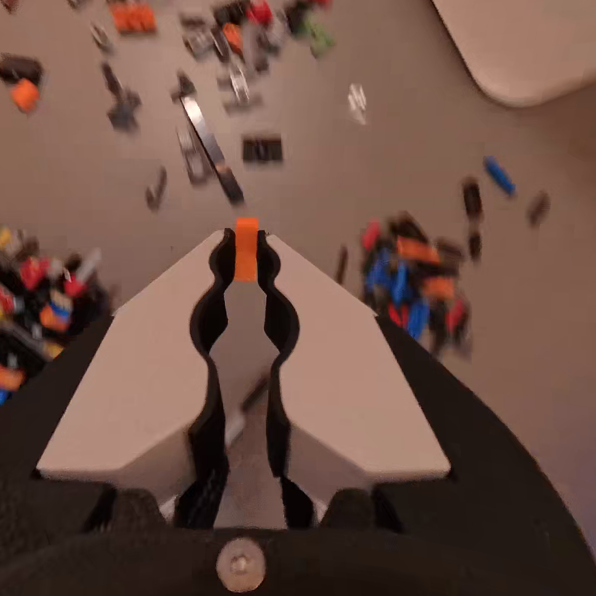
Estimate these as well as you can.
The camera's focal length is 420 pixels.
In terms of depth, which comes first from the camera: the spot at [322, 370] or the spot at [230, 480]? The spot at [322, 370]
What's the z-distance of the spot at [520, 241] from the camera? 0.261m
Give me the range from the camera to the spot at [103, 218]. 0.234m
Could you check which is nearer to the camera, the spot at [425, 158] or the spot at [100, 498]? The spot at [100, 498]
